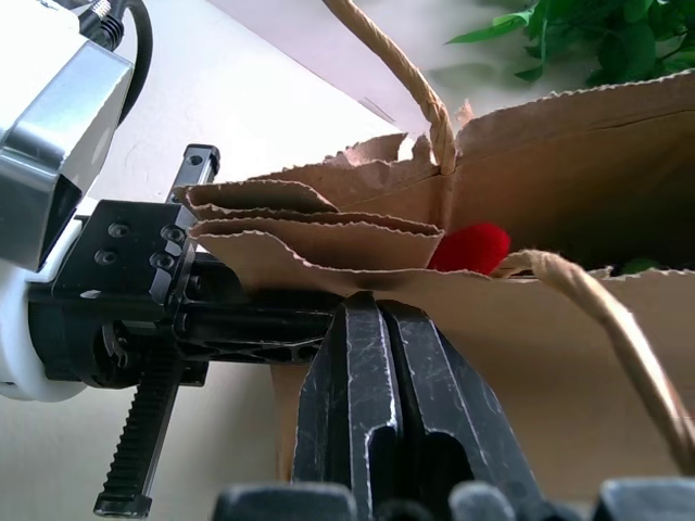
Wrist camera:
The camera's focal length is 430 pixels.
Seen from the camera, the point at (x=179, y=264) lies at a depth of 11.5 centimetres.
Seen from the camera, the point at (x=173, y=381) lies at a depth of 12.2 centimetres.
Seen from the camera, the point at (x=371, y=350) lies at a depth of 6.8 centimetres.
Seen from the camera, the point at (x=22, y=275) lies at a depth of 10.9 centimetres.
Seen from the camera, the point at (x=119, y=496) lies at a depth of 10.8 centimetres.
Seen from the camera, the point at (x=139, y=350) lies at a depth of 12.3 centimetres.
